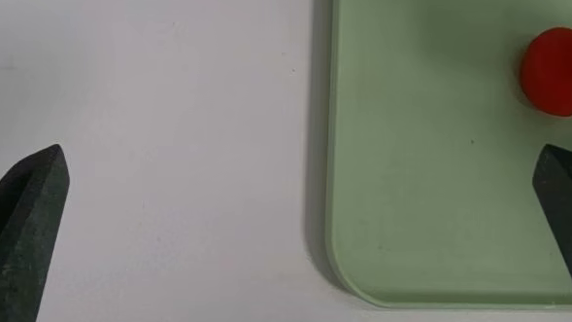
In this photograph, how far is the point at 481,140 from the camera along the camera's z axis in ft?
1.127

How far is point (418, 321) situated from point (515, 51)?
15.9 cm

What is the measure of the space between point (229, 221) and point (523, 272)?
16.8 centimetres

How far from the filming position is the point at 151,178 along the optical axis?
0.277m

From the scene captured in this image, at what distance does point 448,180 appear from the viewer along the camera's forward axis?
0.333 meters

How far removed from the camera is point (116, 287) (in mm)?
266

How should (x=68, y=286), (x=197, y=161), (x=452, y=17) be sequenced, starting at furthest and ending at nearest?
(x=452, y=17), (x=197, y=161), (x=68, y=286)

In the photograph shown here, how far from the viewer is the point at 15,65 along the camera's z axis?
0.852 feet

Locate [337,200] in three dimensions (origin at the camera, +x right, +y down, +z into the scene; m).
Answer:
(0.024, 0.019, 0.307)

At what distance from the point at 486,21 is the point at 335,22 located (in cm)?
9.5

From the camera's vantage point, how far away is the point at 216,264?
0.931 feet

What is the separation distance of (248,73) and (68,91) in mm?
83

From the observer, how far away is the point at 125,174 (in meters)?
0.272

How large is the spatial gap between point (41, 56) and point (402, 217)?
0.617 ft

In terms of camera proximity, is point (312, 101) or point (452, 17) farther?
point (452, 17)

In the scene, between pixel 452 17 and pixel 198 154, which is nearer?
pixel 198 154

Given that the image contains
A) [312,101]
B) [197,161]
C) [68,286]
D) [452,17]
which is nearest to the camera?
[68,286]

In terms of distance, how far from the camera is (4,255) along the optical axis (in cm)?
8.6

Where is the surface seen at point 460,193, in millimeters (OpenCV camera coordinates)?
(91, 17, 335)

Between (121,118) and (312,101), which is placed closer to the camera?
(121,118)

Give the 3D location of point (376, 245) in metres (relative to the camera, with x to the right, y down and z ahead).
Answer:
(0.044, 0.042, 0.313)

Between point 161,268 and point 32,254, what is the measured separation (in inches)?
7.04

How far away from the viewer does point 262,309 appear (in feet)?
0.952
